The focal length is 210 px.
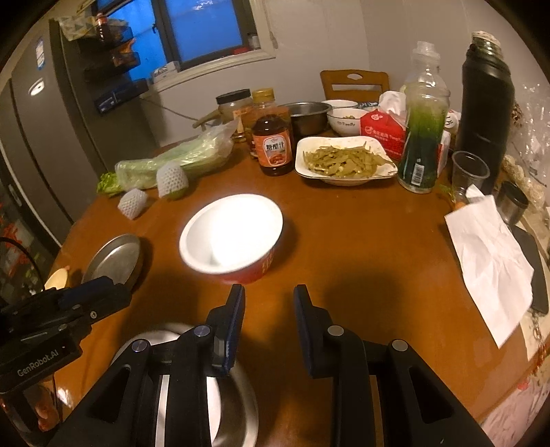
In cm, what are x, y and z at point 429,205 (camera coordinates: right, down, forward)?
(23.5, -4.3, 25.0)

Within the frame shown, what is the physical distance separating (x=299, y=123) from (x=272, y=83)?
0.954 metres

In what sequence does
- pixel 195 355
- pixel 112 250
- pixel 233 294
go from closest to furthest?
pixel 195 355 → pixel 233 294 → pixel 112 250

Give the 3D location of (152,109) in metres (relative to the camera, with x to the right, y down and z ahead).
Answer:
(-0.808, -0.849, 1.083)

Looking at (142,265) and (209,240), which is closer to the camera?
(209,240)

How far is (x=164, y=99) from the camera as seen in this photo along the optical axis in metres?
1.061

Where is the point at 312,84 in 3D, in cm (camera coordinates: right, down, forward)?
(26.2, -96.3, 109.5)

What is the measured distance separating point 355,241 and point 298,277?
0.267 ft

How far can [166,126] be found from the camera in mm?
1197

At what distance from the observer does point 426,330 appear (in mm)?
145

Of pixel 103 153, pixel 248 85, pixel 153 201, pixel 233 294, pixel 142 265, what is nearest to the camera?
pixel 233 294

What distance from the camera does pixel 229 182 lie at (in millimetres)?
379

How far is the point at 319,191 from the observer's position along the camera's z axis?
31.4 cm

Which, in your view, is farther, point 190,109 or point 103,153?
point 190,109

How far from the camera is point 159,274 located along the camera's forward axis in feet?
0.827

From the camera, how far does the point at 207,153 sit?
0.361 m

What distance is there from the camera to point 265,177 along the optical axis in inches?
14.53

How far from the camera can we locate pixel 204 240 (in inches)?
9.11

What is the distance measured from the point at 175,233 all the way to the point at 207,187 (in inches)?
4.67

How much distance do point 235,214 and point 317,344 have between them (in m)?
0.194

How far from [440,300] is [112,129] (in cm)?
136.5

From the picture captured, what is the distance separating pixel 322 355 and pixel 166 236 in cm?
30.2

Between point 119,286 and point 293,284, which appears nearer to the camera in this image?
point 119,286
